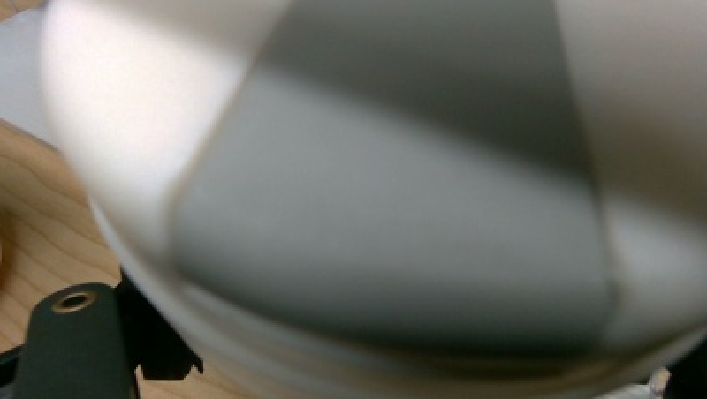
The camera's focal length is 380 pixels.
range to the surface at (94, 269) (cm) ... 16.2
the surface at (32, 136) depth (from camera) (cm) ... 19.0
distance between the surface at (89, 256) and the surface at (94, 269) (cm) ... 0.8
distance the surface at (32, 136) to the surface at (83, 258) (cm) ... 7.6
measured depth of the surface at (82, 263) (cm) ... 16.4
more remote of the surface at (57, 165) and the surface at (60, 279) ... surface at (57, 165)
